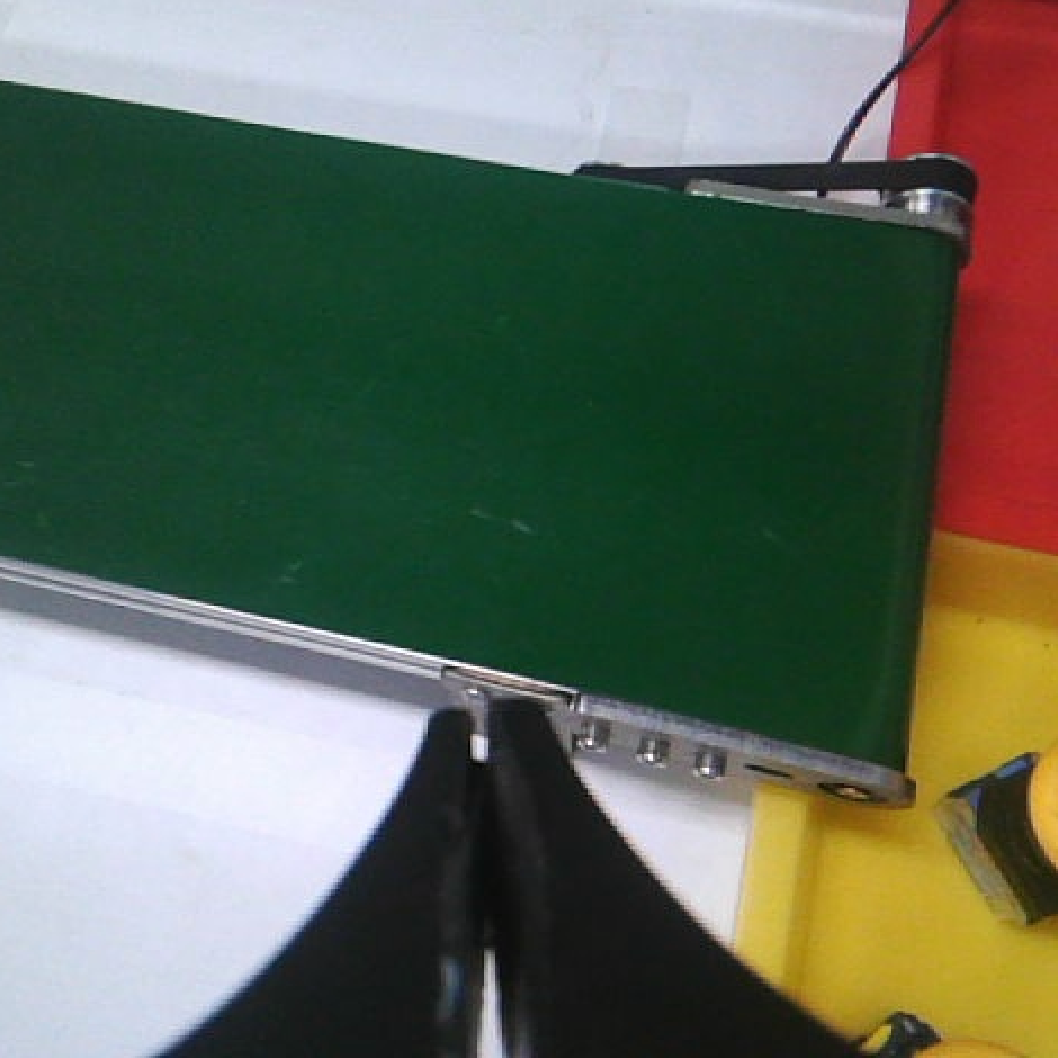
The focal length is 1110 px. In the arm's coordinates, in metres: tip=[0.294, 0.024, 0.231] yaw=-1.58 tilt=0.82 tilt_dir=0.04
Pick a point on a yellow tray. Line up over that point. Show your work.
Yellow tray: at (867, 921)
Where the gripper would land: (535, 925)
Offset right in the picture ≈ 0.090 m
Offset up in the picture ≈ 0.006 m
Picture right, in the arm's axes = (cos(yaw), sin(yaw)) = (cos(-1.58), sin(-1.58)) = (-0.009, -1.000)
Picture up, in the arm's axes = (-sin(yaw), cos(yaw)) = (1.000, -0.009)
Move = offset right × picture right + offset up × picture up = 0.090 × (-0.009, -1.000) + 0.006 × (1.000, -0.009) = (0.005, -0.090) m
Goal = tip + move = (0.294, 0.024) + (0.005, -0.090) = (0.299, -0.066) m
Distance to move = √(0.005² + (-0.090)²) = 0.090 m
Lined up to begin with (within 0.02 m)? 0.090 ≥ 0.02, so no
